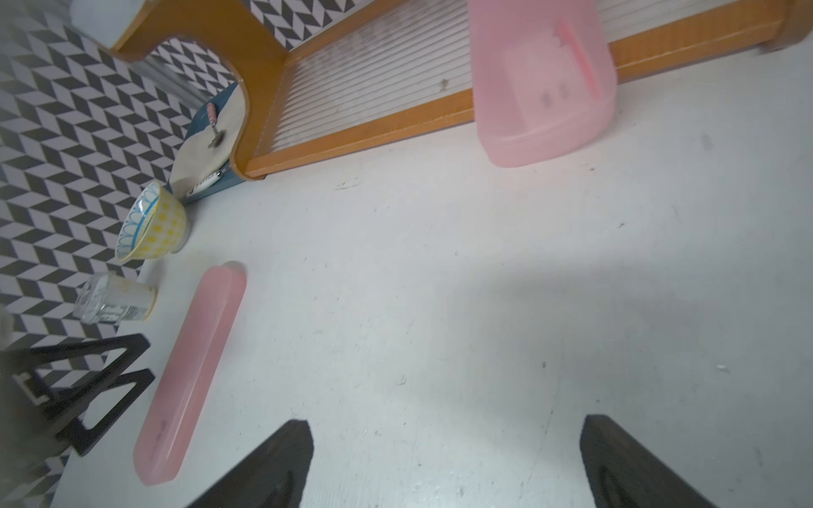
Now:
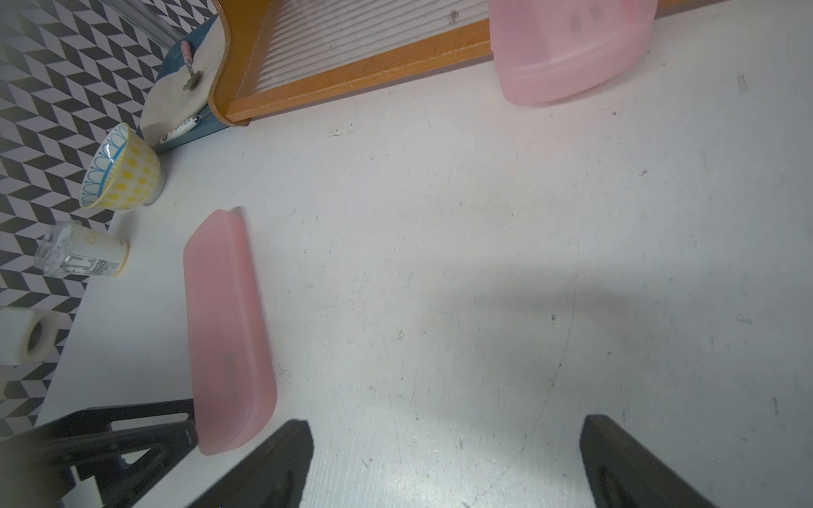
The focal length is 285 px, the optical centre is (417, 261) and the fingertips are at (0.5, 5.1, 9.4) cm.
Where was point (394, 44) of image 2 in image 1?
[393, 109]
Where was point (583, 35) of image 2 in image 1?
[554, 111]
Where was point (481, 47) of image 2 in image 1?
[468, 113]
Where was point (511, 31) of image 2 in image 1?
[492, 105]
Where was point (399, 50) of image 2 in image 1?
[397, 115]
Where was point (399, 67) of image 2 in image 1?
[397, 130]
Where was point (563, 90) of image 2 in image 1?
[541, 155]
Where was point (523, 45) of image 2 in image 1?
[503, 117]
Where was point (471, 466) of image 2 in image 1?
out of view
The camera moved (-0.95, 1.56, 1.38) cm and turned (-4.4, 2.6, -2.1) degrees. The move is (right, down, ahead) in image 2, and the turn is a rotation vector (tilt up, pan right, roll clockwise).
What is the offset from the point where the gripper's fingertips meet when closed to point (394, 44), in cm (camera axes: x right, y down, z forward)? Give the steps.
Same point in image 1: (393, 109)
Lens distortion: small, but non-square pixels can throw off triangulation
Depth by eye ≈ 23.5 cm
Right of the camera ≈ -1.9 cm
Down from the camera ≈ -16.8 cm
From the fingertips = (right, down, depth) − fingertips = (-1.9, -16.8, 23.5) − (0.5, 5.1, 9.4) = (-2.4, -21.9, 14.1) cm
If I closed now, would that point be between the fingertips? no
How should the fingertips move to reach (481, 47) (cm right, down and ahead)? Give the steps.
Same point in image 1: (468, 113)
Lens distortion: small
Corrected for the turn = (468, 113) rotated by (4.4, -2.6, 2.1) degrees = (463, 87)
Shift in y = 87 − 47 = 40 px
Pixels from centre = 87 − 261 = -174 px
Depth = (focal length × move down − pixels from centre × move ahead) / shift = (285 × 1.56 − (-174) × 1.38) / 40 = (444.6 − (-240.12)) / 40 = 684.72 / 40 = 17.1 cm
Right of the camera ≈ 3.8 cm
Down from the camera ≈ -12.0 cm
From the fingertips = (right, down, depth) − fingertips = (3.8, -12.0, 17.1) − (0.5, 5.1, 9.4) = (3.3, -17.1, 7.7) cm
If I closed now, would that point be between the fingertips? no
